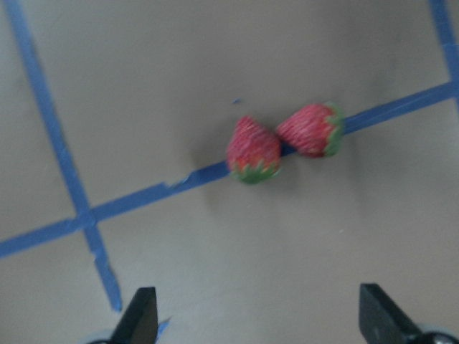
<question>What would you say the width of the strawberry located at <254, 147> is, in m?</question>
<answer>0.030 meters</answer>
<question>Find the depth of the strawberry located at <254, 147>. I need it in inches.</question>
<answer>7.1 inches</answer>
